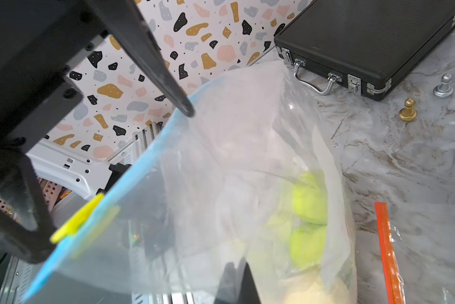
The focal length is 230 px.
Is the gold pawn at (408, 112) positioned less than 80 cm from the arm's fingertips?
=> yes
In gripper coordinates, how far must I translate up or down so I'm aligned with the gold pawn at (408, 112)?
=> 3.4 cm down
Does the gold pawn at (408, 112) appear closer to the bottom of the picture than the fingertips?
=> no
